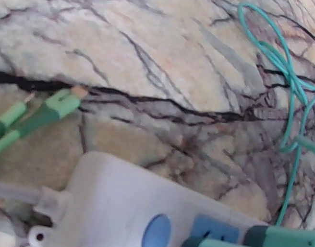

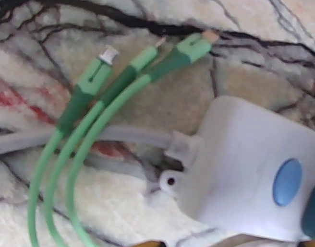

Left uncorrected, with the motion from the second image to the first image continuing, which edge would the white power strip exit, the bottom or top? bottom
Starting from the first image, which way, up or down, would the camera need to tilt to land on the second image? down
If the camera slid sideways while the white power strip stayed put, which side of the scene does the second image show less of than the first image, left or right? right
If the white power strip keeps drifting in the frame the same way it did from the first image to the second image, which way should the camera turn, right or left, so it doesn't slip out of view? right
